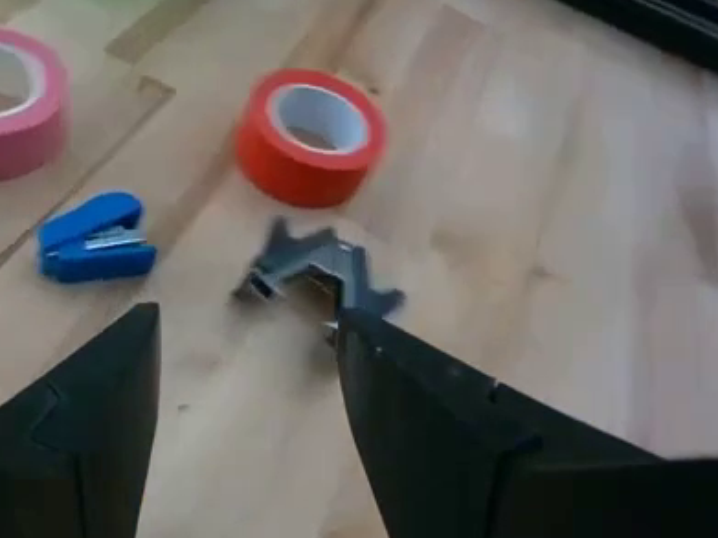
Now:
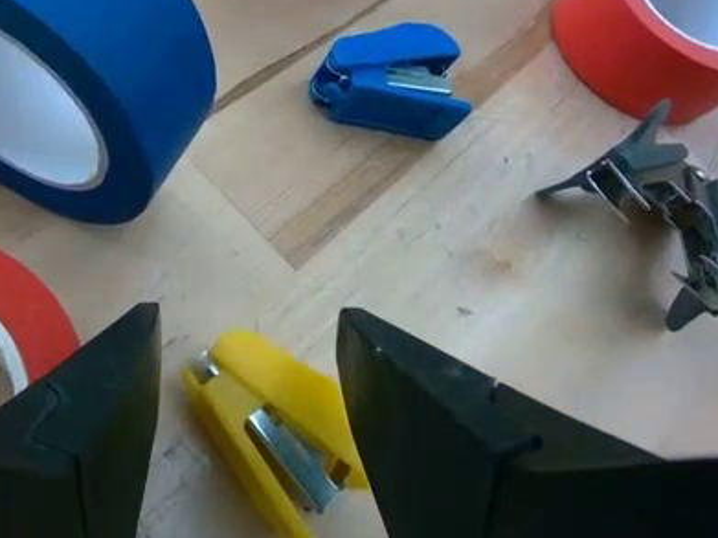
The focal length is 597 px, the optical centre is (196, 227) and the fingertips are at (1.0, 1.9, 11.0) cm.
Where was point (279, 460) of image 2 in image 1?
out of view
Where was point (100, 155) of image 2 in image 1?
out of view
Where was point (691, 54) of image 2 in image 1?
[314, 162]
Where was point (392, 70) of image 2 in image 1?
[93, 236]
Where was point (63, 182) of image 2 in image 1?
out of view
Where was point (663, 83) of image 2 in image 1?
[310, 183]
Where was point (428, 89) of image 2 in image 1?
[123, 242]
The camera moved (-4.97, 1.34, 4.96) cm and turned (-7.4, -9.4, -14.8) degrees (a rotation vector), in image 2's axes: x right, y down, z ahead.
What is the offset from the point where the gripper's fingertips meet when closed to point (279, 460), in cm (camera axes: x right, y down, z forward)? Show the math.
In image 1: out of view, so can't triangulate
Depth by eye ≈ 10.6 cm
Right of the camera = (x - centre x) · depth / focal length = (279 - 196) · 10.6 / 597 = 1.5 cm
Down from the camera = (y - centre y) · depth / focal length = (460 - 227) · 10.6 / 597 = 4.1 cm
From the fingertips = (right, down, depth) - fingertips = (1.5, 4.1, 10.6) - (1.0, 1.9, 11.0) = (0.5, 2.2, -0.4) cm
Would closing now pinch that exact spot? no
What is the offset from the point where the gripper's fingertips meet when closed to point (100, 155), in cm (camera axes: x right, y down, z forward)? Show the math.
In image 1: out of view, so can't triangulate
Depth by eye ≈ 10.3 cm
Right of the camera = (x - centre x) · depth / focal length = (100 - 196) · 10.3 / 597 = -1.7 cm
Down from the camera = (y - centre y) · depth / focal length = (155 - 227) · 10.3 / 597 = -1.2 cm
From the fingertips = (right, down, depth) - fingertips = (-1.7, -1.2, 10.3) - (1.0, 1.9, 11.0) = (-2.7, -3.1, -0.7) cm
Would closing now pinch that exact spot? no
